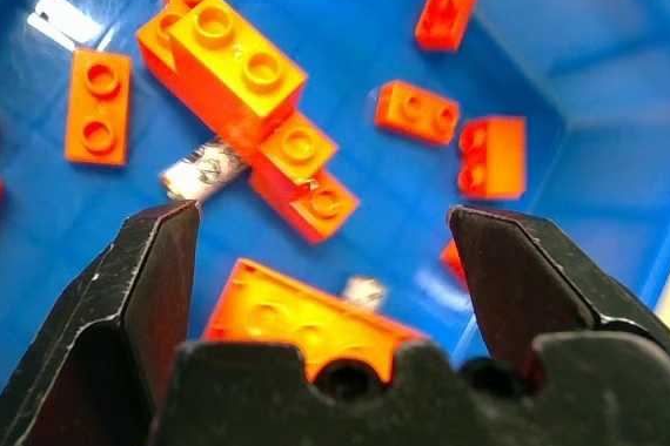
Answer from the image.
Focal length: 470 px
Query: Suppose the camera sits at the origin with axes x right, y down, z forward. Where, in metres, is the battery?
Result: (-0.025, -0.015, 0.149)
